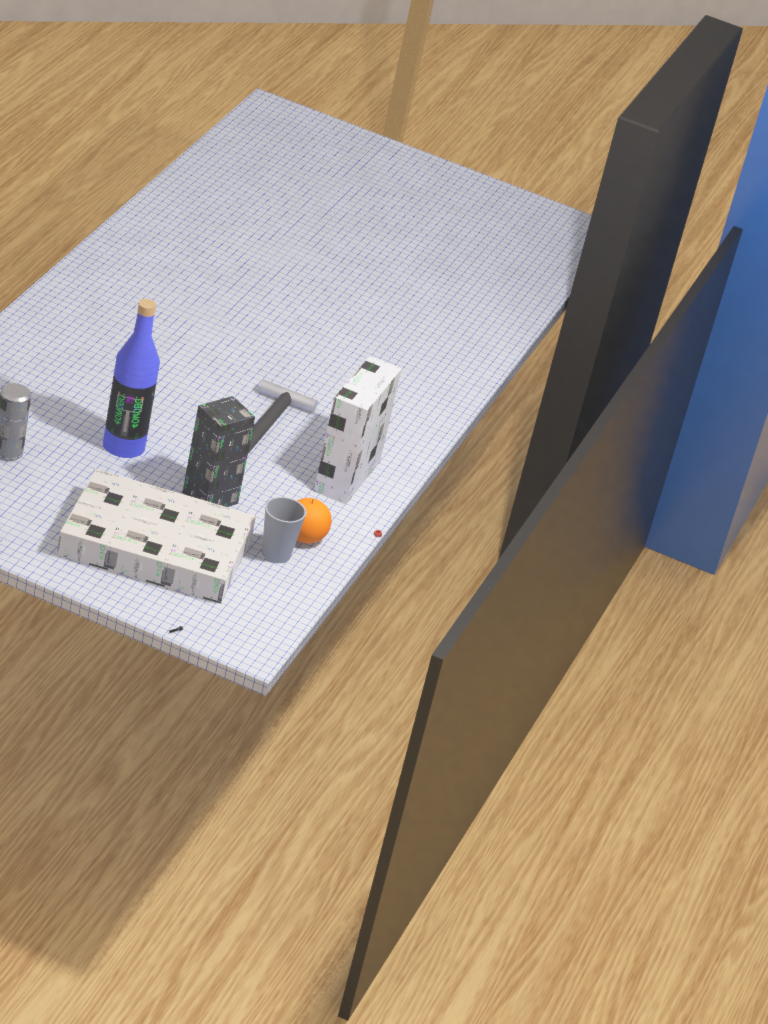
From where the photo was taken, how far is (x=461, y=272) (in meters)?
5.621

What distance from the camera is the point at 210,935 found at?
16.019ft

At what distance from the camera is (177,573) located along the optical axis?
15.113ft

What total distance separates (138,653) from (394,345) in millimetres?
787

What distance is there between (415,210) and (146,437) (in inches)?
44.11

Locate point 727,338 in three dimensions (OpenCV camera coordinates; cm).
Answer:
(70.6, -35.7, 572.3)

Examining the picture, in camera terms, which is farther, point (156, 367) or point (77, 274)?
point (77, 274)

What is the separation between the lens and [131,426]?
4858 millimetres

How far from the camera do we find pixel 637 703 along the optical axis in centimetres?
562.7

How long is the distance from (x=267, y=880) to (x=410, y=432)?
0.859 metres

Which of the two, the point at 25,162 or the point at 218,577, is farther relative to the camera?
the point at 25,162

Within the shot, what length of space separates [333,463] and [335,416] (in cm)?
9.6

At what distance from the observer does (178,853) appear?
5.031 metres

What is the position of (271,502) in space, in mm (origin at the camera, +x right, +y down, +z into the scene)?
(-191, -16, 4717)

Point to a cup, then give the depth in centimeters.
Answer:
(281, 528), 468.3 centimeters

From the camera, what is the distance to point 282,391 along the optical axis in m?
5.114

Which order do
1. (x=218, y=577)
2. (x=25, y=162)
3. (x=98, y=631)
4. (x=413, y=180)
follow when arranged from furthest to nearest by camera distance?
(x=25, y=162) → (x=413, y=180) → (x=98, y=631) → (x=218, y=577)

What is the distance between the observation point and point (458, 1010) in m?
4.852
